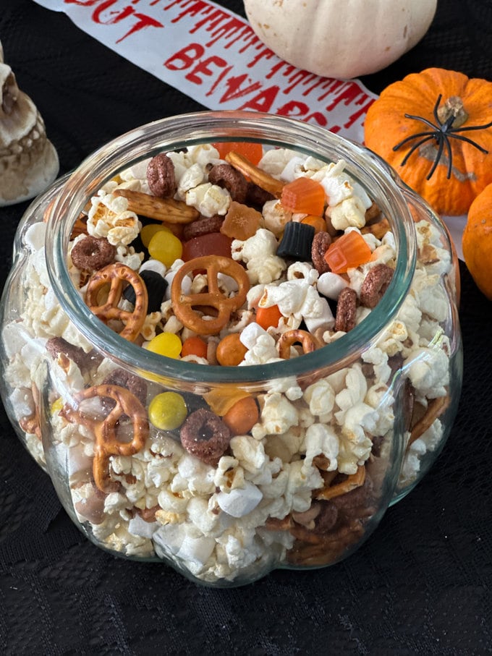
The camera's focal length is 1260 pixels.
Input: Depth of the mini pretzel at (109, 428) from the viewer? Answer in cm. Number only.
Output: 44.1
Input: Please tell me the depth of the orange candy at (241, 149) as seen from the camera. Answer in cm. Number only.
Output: 50.4
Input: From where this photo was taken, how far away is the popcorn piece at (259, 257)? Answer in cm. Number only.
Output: 46.9
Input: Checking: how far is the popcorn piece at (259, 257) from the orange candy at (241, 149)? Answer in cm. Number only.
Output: 5.7
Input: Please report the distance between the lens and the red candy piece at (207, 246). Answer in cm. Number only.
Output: 48.1
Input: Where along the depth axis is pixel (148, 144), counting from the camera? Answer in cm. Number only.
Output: 49.3
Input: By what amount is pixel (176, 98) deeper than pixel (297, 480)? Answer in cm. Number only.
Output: 22.5
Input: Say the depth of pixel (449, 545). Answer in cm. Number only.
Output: 51.1
